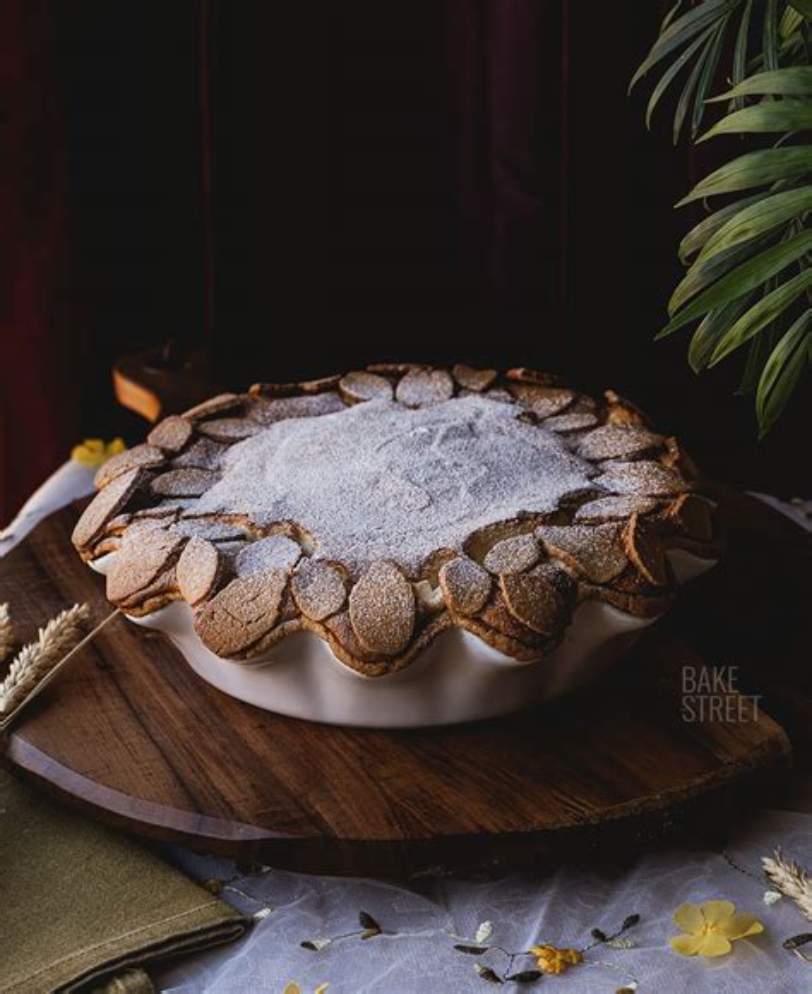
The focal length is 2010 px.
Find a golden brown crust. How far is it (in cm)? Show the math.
Position in the image: (388, 600)
Edges: (74, 538), (716, 523)
Apparent span = √((716 - 74)² + (538 - 523)²) = 642 px
Actual span ≈ 27.7 cm
Distance = focal length × actual span / apparent span = 2010 × 27.7 / 642 = 86.7 cm
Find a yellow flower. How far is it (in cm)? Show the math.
Position in the image: (711, 928)
Edges: (670, 941), (759, 922)
Apparent span = √((759 - 670)² + (941 - 922)²) = 91 px
Actual span ≈ 3.6 cm
Distance = focal length × actual span / apparent span = 2010 × 3.6 / 91 = 79.5 cm
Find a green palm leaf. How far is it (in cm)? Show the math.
Position in the image: (708, 76)
Edges: (692, 136), (725, 14)
Apparent span = √((725 - 692)² + (136 - 14)²) = 126 px
Actual span ≈ 5.7 cm
Distance = focal length × actual span / apparent span = 2010 × 5.7 / 126 = 90.9 cm
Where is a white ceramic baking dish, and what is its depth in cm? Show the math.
Position in the image: (420, 682)
Edges: (137, 621), (713, 564)
Apparent span = √((713 - 137)² + (621 - 564)²) = 579 px
Actual span ≈ 24.7 cm
Distance = focal length × actual span / apparent span = 2010 × 24.7 / 579 = 85.7 cm
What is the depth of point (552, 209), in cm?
122.7
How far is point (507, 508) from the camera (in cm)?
89.7
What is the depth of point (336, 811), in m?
0.819
